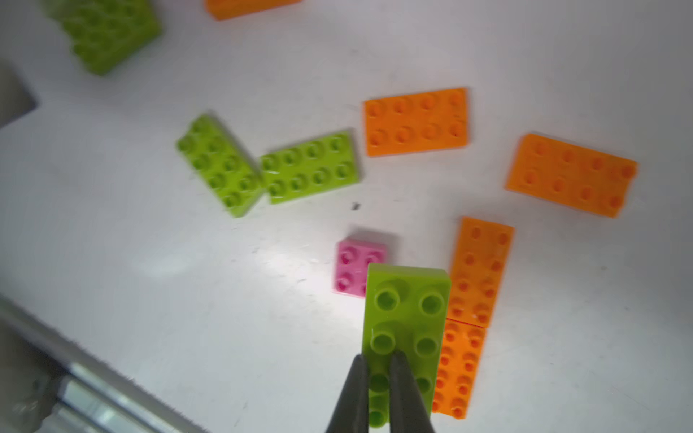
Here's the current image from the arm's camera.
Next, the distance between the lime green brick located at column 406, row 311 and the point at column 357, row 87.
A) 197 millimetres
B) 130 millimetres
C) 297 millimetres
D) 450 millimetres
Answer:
B
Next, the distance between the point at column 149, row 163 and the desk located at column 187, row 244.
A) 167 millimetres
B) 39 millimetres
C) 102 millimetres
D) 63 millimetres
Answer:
D
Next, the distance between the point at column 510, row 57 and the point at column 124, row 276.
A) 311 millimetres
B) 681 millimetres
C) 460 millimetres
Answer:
A
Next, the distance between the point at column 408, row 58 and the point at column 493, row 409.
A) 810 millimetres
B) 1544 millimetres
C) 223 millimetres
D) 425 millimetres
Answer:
C
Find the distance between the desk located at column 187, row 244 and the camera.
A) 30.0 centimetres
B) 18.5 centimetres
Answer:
B
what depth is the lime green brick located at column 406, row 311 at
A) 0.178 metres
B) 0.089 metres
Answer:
B
